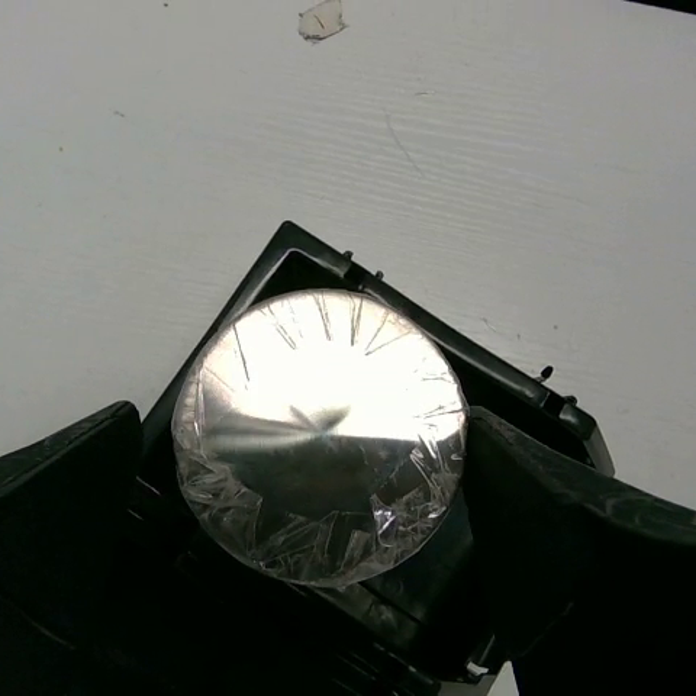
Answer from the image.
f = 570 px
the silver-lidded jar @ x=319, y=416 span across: 7 cm
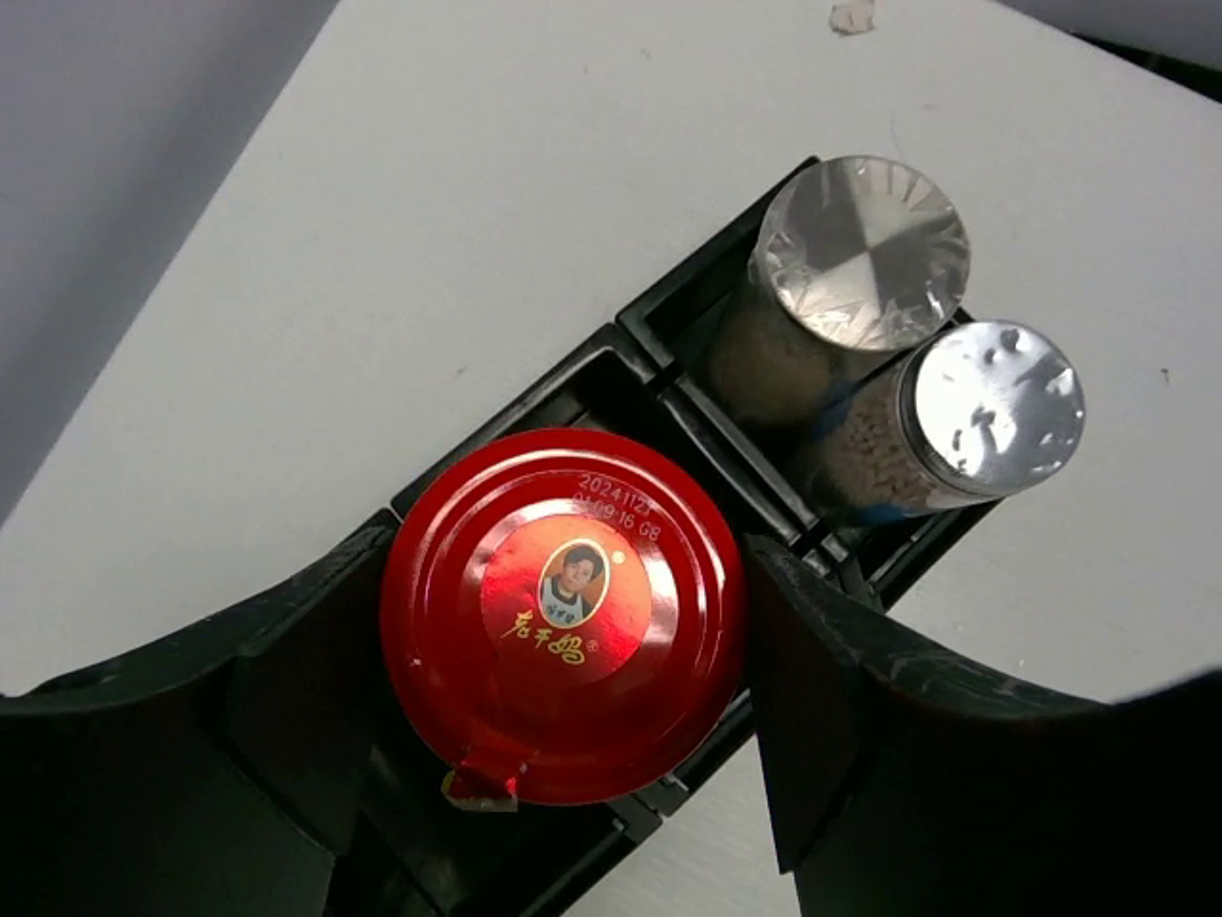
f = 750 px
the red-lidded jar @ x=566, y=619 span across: 6 cm
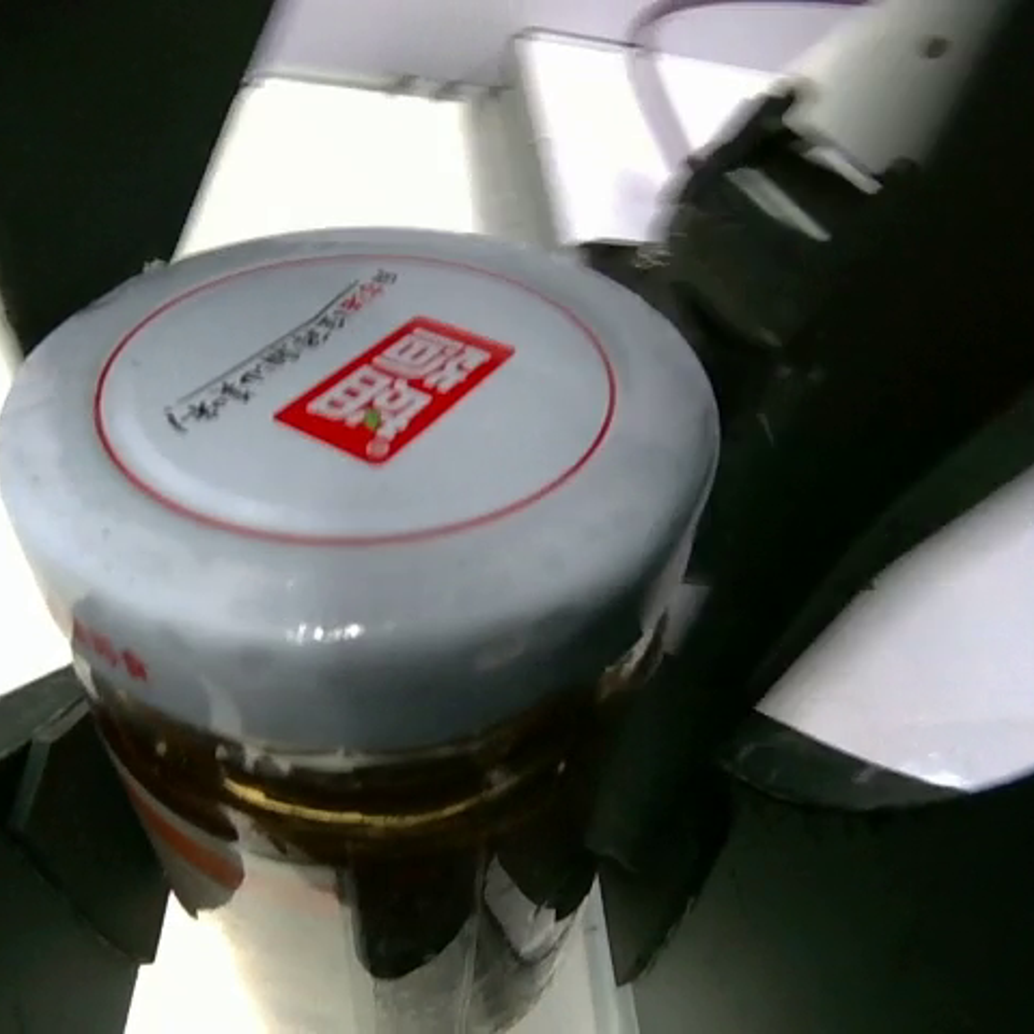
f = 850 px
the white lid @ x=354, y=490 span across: 6 cm
